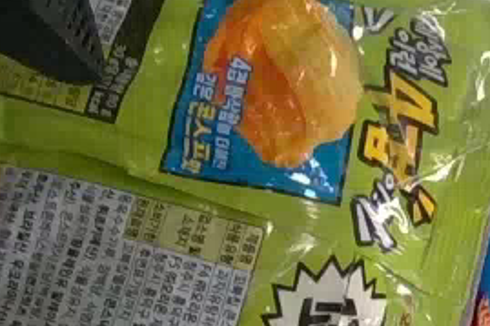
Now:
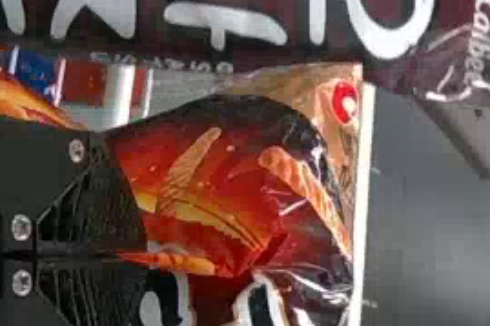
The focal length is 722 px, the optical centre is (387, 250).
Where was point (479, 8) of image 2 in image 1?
out of view
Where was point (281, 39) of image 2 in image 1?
out of view
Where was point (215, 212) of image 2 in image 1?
out of view
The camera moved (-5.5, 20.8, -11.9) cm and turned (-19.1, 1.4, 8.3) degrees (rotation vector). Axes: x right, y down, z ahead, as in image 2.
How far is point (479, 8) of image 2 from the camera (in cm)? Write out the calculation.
In image 1: out of view, so can't triangulate
Depth ≈ 26.9 cm
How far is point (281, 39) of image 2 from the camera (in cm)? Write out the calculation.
In image 1: out of view, so can't triangulate
Depth ≈ 25.1 cm
